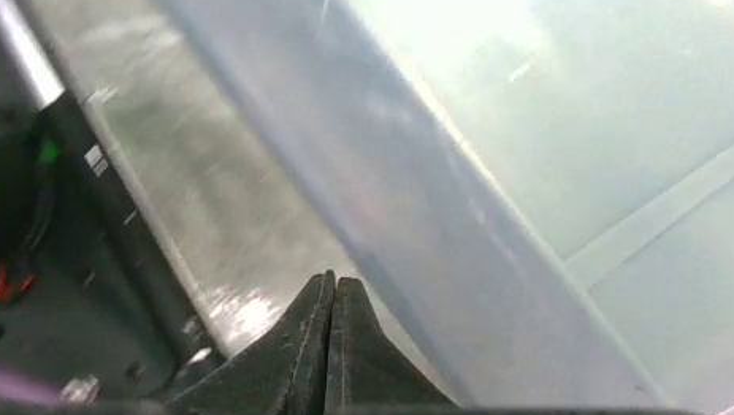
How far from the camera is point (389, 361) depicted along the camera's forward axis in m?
0.096

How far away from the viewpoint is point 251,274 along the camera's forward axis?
26.1cm

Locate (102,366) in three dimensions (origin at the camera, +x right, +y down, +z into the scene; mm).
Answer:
(-100, 60, 258)

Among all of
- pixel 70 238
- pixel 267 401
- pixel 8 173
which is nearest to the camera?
pixel 267 401

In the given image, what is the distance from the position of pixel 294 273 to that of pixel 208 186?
0.047 meters

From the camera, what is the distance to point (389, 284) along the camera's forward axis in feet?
0.868

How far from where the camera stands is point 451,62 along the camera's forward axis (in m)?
0.262

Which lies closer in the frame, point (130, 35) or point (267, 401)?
point (267, 401)

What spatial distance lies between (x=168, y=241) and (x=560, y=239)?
149mm

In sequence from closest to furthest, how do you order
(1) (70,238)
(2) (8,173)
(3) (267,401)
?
1. (3) (267,401)
2. (2) (8,173)
3. (1) (70,238)

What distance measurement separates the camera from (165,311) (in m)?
0.260

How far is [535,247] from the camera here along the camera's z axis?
26.0 centimetres

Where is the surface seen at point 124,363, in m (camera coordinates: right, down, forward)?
(-0.091, 0.059, 0.257)

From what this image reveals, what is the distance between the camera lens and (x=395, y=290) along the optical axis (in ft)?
0.868

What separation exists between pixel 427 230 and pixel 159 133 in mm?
110

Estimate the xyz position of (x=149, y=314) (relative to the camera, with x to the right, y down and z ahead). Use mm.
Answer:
(-82, 40, 258)

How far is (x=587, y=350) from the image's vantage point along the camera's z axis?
0.838ft

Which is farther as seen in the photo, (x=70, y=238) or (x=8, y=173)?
(x=70, y=238)

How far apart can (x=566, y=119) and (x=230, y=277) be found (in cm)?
14.0

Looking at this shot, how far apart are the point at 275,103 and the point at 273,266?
63 mm

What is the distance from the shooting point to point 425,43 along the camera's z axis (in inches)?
10.35

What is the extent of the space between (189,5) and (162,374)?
14.2 cm
